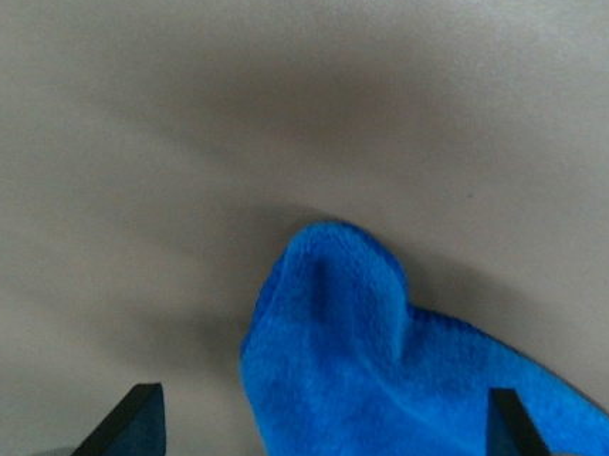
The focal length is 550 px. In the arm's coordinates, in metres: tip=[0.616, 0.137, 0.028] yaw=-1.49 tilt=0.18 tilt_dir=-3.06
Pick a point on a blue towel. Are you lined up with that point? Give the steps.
Blue towel: pixel (368, 385)
Where the gripper would land: (333, 359)
Offset right in the picture ≈ 0.012 m
Offset up in the picture ≈ -0.011 m
Picture right, in the arm's axes = (cos(yaw), sin(yaw)) = (cos(-1.49), sin(-1.49)) = (0.081, -0.997)
Picture up, in the arm's axes = (-sin(yaw), cos(yaw)) = (0.997, 0.081)
Move = offset right · picture right + offset up · picture up = 0.012 · (0.081, -0.997) + (-0.011) · (0.997, 0.081) = (-0.010, -0.013) m
Goal = tip + move = (0.616, 0.137) + (-0.010, -0.013) = (0.606, 0.124) m
Length of the move = √((-0.010)² + (-0.013)²) = 0.016 m
Lined up (within 0.02 m)? 0.016 < 0.02, so yes
